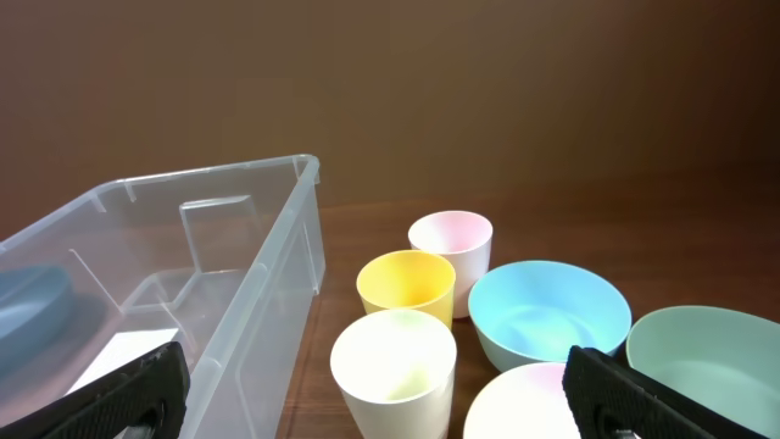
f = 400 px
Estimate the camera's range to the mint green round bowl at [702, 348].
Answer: That's 289 millimeters.
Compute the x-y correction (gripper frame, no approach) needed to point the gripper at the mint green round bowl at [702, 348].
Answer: Move 232 millimeters right and 136 millimeters down.
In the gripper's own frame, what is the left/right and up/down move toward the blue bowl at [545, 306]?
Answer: Go 145 millimeters right and 154 millimeters down.
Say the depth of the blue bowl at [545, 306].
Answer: That's 364 millimeters.
